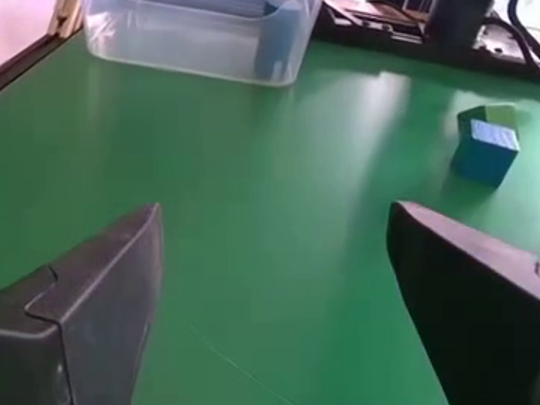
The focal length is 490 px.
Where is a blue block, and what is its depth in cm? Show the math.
Pixel: (488, 149)
Edges: (477, 181), (495, 124)
Apparent size = √((495 − 477)² + (181 − 124)²) = 60 px
Actual size ≈ 4.0 cm
Distance from the camera = focal length × actual size ÷ apparent size = 490 × 4.0 ÷ 60 = 32.7 cm
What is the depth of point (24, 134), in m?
0.305
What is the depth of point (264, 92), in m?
0.395
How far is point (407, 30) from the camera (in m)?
0.518
